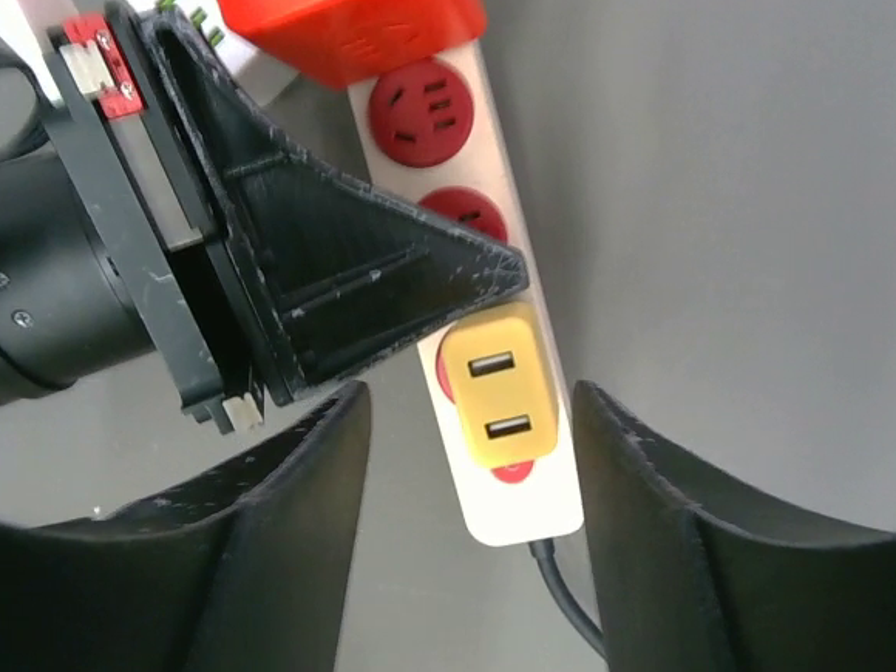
### In the photo, does the orange cube adapter lie right or left of the yellow plug?
Left

### Which horizontal direction in the frame leads the white power strip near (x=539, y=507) to the orange cube adapter?
Left

### Does the yellow plug need to move down or up in the image so that it reaches the orange cube adapter?
Up

### Considering only the image's vertical axis, to reach the white power strip, which way does the yellow plug need to move?
Down

